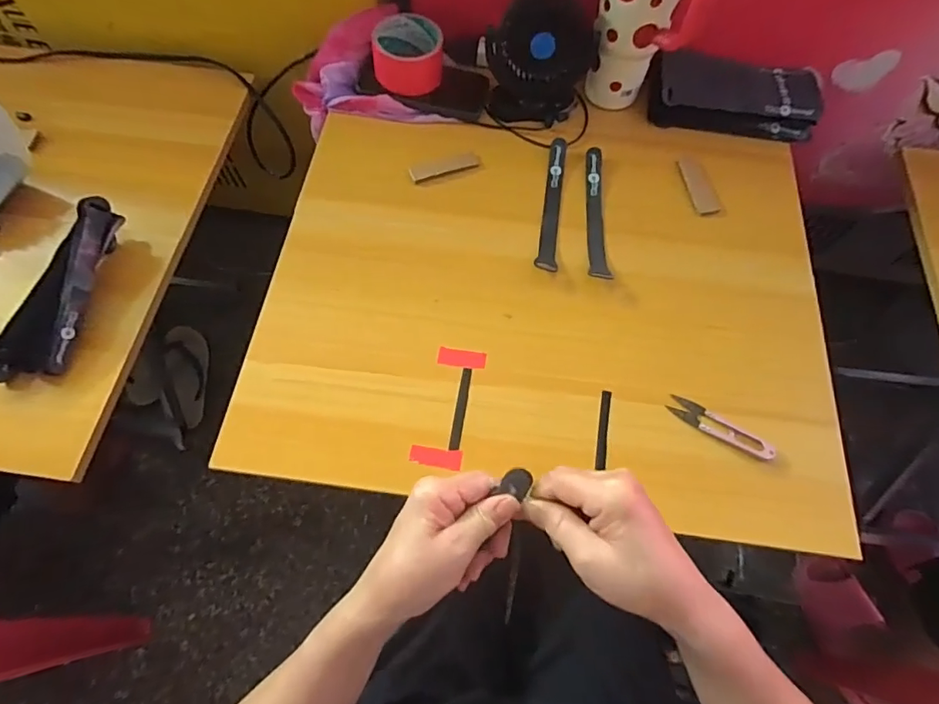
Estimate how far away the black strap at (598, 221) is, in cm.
58.2
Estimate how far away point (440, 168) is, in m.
0.603
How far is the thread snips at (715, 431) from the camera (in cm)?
48.1
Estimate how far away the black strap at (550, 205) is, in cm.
58.5
